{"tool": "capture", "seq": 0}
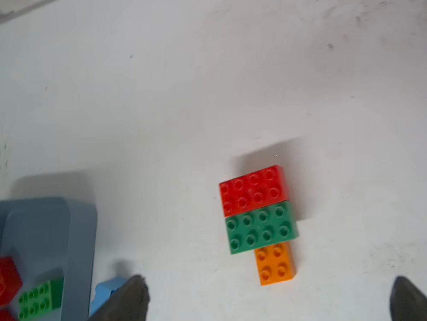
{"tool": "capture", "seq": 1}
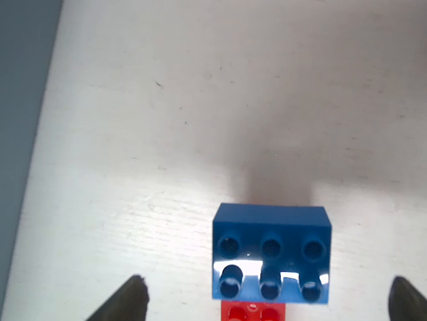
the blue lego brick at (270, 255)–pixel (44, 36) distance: 13.8 cm
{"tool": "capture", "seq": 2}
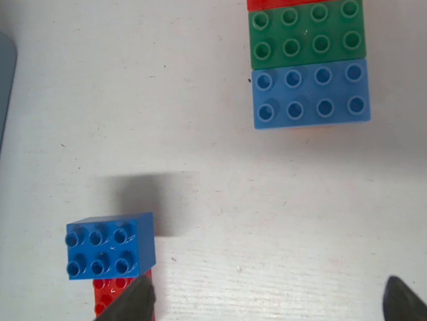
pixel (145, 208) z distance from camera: 22.7 cm
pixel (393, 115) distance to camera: 16.7 cm
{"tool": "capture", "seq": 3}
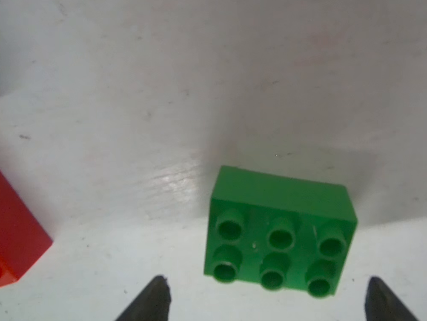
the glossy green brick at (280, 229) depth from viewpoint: 9.0 cm
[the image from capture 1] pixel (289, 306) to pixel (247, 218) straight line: 7.4 cm
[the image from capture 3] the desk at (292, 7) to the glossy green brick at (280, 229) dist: 6.4 cm
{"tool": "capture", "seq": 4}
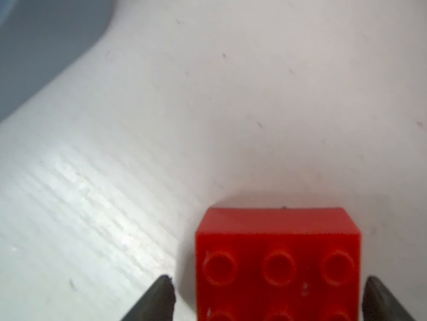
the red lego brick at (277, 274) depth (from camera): 8.0 cm
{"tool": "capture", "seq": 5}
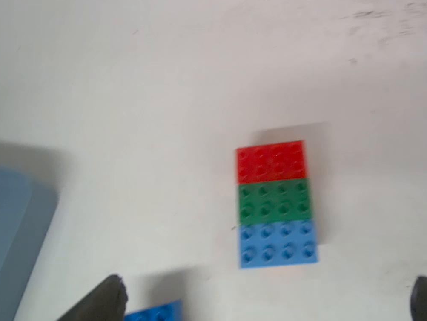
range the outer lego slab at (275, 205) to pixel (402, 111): 17.0 cm
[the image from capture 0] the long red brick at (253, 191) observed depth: 27.3 cm
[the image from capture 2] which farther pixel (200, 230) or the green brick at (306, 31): pixel (200, 230)
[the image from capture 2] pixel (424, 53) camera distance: 15.9 cm
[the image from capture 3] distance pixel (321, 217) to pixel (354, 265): 4.9 cm
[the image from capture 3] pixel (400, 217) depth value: 10.6 cm
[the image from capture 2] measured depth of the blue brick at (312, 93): 14.7 cm
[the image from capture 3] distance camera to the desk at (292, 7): 8.0 cm
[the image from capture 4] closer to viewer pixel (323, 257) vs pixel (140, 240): pixel (323, 257)
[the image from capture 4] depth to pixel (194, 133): 10.0 cm
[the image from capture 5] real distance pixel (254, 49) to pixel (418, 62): 18.9 cm
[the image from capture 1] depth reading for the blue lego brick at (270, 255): 11.3 cm
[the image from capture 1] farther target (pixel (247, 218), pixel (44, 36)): pixel (44, 36)
